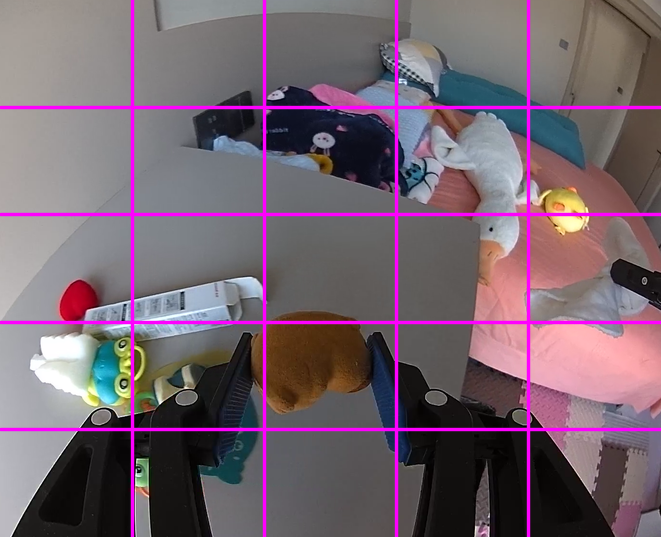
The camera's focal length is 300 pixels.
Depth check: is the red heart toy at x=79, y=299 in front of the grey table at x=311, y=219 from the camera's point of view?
yep
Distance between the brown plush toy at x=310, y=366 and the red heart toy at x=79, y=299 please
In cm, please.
26.3
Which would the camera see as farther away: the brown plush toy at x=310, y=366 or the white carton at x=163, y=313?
white carton
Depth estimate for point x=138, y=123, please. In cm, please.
34.1
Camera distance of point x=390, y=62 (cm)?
135.9
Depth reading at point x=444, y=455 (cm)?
5.5
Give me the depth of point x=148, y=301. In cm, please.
21.2
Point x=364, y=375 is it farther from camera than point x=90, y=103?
nope
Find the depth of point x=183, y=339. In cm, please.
22.2
